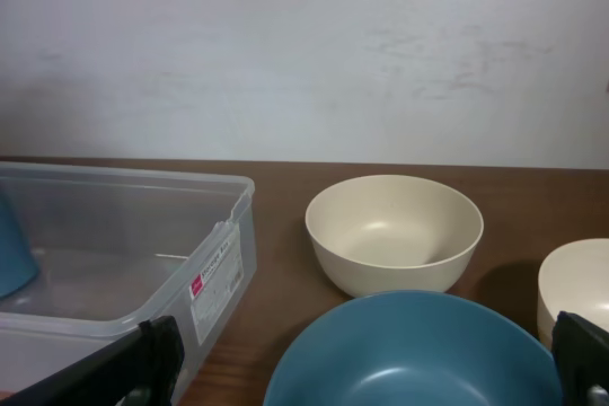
the blue cup at (18, 266) depth along approach from the gripper tips (inches)	8.9
the container at (139, 235) distance from fingertips (inches)	14.8
left/right shift for the blue cup at (18, 266) (inches; count right as positive)	-13.3
